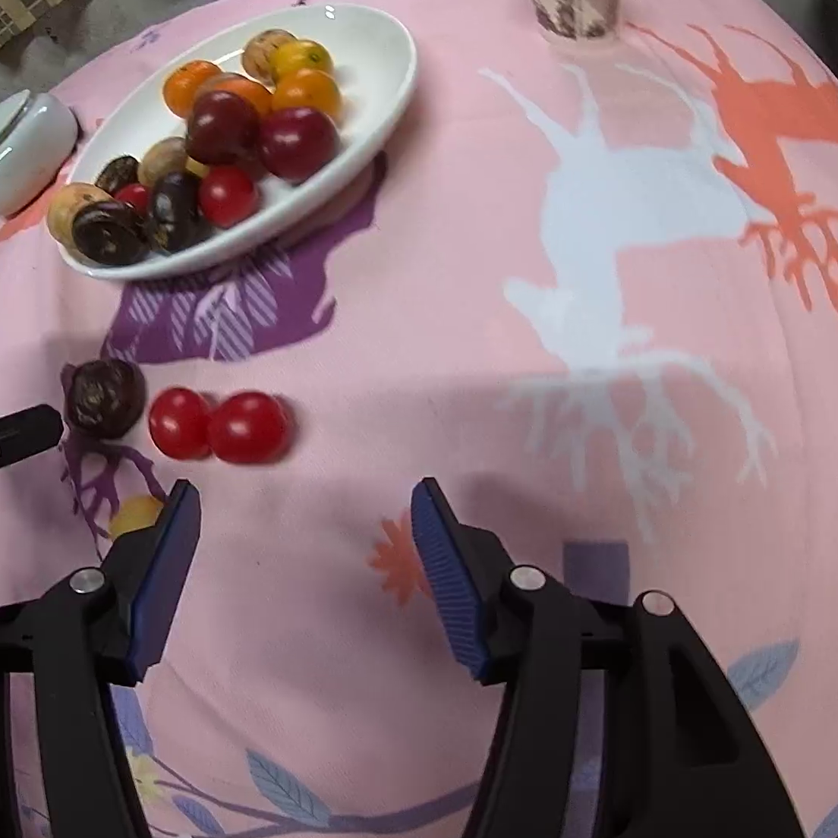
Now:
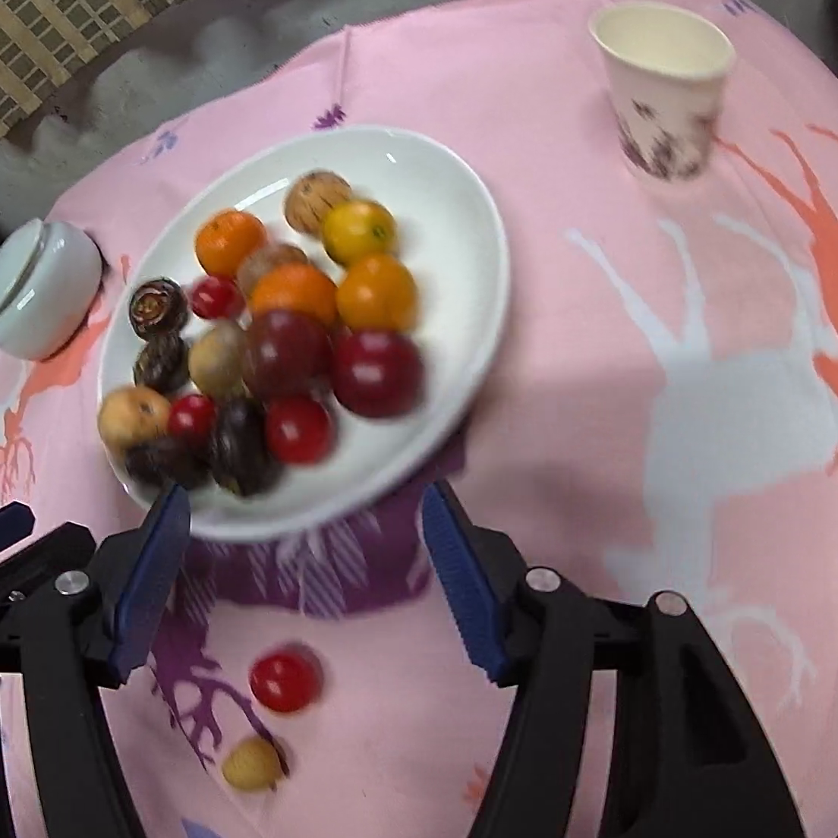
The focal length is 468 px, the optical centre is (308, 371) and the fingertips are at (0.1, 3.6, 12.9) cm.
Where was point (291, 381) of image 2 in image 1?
[222, 142]
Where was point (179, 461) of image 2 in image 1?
[119, 220]
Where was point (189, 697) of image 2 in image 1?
[94, 468]
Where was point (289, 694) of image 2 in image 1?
[186, 432]
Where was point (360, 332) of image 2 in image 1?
[285, 110]
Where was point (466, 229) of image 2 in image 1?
[391, 63]
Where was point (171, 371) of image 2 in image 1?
[126, 181]
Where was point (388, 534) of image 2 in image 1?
[298, 278]
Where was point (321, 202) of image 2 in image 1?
[272, 47]
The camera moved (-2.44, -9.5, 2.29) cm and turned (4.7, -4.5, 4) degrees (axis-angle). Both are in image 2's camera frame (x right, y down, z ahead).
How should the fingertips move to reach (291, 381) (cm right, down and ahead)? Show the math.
Match in image 1: (222, 142)
Lens distortion: too large to triangulate
Depth ≈ 19.0 cm
Right of the camera = (x − centre x) × depth ÷ focal length = (291 − 308) × 19.0 ÷ 468 = -0.7 cm
Down from the camera = (y − centre y) × depth ÷ focal length = (381 − 371) × 19.0 ÷ 468 = 0.4 cm
Offset = (right, down, depth) − fingertips = (-0.7, 0.4, 19.0) − (0.1, 3.6, 12.9) = (-0.8, -3.2, 6.1) cm
Between the fingers? no
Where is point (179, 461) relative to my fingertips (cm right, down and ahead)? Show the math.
Match in image 1: (119, 220)
Lens distortion: too large to triangulate
Depth ≈ 20.9 cm
Right of the camera ≈ -6.0 cm
Down from the camera ≈ 4.2 cm
Offset = (right, down, depth) − fingertips = (-6.0, 4.2, 20.9) − (0.1, 3.6, 12.9) = (-6.1, 0.6, 8.0) cm
Between the fingers? no
